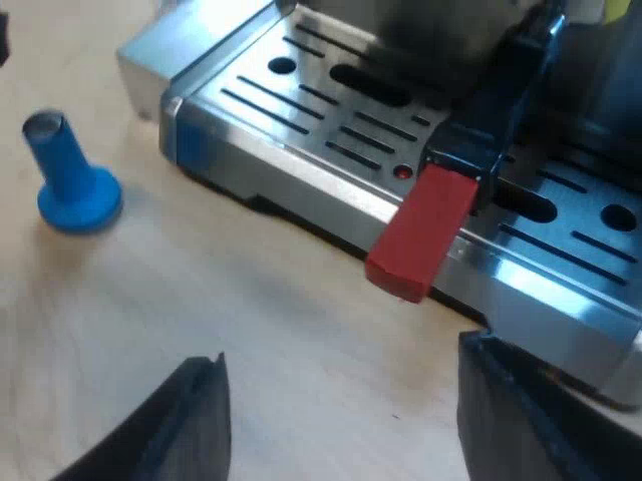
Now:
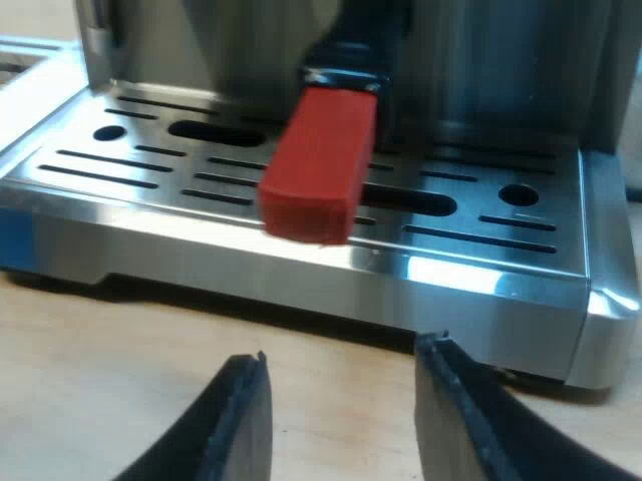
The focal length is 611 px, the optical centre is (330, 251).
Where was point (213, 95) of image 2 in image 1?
[376, 39]
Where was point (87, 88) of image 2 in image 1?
[273, 4]
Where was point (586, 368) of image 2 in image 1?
[616, 387]
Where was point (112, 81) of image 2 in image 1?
[295, 4]
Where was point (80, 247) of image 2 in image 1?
[240, 168]
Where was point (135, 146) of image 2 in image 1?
[300, 85]
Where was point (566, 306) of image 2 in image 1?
[614, 337]
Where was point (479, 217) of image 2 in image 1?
[572, 232]
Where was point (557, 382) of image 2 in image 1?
[591, 388]
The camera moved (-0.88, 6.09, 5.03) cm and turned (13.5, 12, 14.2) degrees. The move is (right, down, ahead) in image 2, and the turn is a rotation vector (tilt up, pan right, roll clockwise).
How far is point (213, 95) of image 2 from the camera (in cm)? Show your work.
Same point in image 1: (376, 39)
Lens distortion: small
With the camera's turn undone = (376, 39) rotated by (-13.5, -12, -14.2) degrees = (215, 199)
Shift in y = 199 − 95 = 104 px
Pixels from centre = 199 − 251 = -52 px
Depth = (focal length × move down − pixels from centre × move ahead) / shift = (611 × 6.09 − (-52) × 5.03) / 104 = (3720.99 − (-261.56)) / 104 = 3982.55 / 104 = 38.3 cm
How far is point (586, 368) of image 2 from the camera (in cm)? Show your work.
Same point in image 1: (616, 387)
Lens distortion: small
With the camera's turn undone = (616, 387) rotated by (-13.5, -12, -14.2) degrees = (527, 470)
Shift in y = 470 − 368 = 102 px
Pixels from centre = 470 − 251 = 219 px
Depth = (focal length × move down − pixels from centre × move ahead) / shift = (611 × 6.09 − 219 × 5.03) / 102 = (3720.99 − 1101.57) / 102 = 2619.42 / 102 = 25.7 cm
